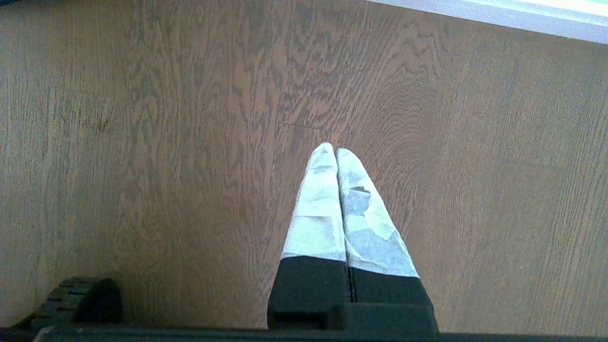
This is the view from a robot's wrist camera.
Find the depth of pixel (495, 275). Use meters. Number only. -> 0.604
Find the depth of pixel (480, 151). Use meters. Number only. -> 0.554
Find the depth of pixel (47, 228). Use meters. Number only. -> 0.541
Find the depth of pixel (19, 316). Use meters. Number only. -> 0.562
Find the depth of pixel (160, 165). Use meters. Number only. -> 0.532
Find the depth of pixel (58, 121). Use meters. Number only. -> 0.514
